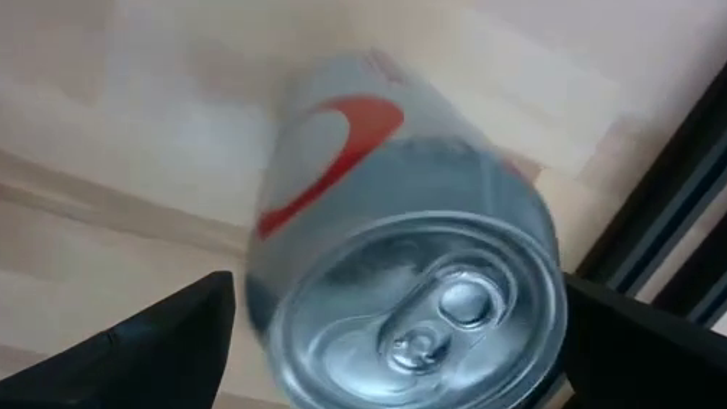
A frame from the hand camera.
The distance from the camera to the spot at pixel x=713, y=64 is 8 inches.
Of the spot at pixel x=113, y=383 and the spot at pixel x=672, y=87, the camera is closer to the spot at pixel x=113, y=383.
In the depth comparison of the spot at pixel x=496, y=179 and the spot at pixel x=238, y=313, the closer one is the spot at pixel x=496, y=179.
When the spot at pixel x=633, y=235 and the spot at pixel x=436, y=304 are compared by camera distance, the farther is the spot at pixel x=633, y=235.
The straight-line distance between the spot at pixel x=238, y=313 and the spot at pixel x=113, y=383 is 7 inches.
